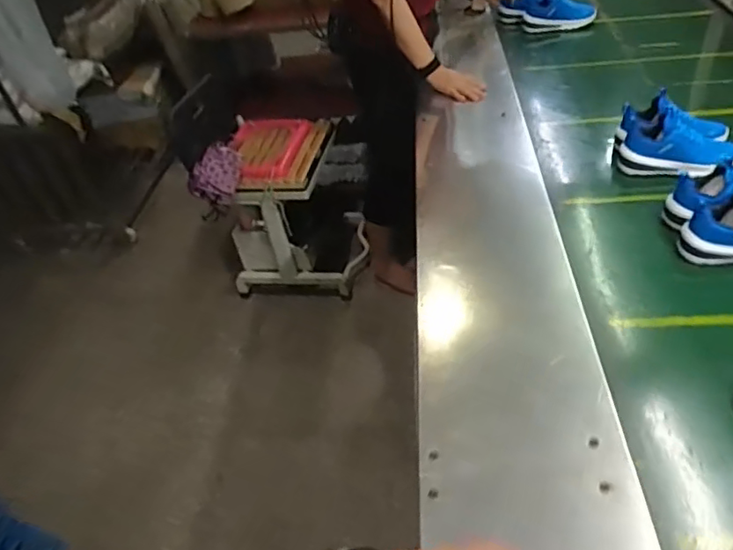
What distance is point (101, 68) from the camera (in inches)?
84.35

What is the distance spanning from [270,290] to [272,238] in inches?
9.44

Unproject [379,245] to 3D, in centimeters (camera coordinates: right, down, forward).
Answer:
(4.8, -9.6, 191.5)

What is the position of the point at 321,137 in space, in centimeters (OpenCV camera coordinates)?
(-13.5, -42.7, 181.3)

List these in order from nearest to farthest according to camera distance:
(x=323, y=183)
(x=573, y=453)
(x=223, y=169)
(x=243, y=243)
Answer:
(x=573, y=453) → (x=223, y=169) → (x=243, y=243) → (x=323, y=183)

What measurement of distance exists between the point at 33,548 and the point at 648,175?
56.27 inches

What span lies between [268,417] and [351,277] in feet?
1.886

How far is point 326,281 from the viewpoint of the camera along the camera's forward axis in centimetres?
189.6

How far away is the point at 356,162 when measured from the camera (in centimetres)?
221.1

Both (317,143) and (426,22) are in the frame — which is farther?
(317,143)

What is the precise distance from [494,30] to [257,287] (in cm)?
114.2

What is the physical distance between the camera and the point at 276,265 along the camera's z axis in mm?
1882

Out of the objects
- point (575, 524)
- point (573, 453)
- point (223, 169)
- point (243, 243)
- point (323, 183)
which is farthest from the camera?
point (323, 183)

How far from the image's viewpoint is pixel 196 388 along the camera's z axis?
1840mm

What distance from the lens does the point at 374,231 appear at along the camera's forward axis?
1.913 meters

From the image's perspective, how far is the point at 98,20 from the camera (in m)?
2.157

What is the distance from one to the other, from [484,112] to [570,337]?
121.2 cm

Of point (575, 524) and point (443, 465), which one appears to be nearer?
point (575, 524)

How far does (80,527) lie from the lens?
1.269 m

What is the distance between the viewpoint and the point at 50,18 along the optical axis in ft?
6.401

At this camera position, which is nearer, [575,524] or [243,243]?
[575,524]

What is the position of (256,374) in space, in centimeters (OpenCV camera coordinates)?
(-30.2, 27.9, 162.4)

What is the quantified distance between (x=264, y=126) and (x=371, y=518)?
1.184 metres
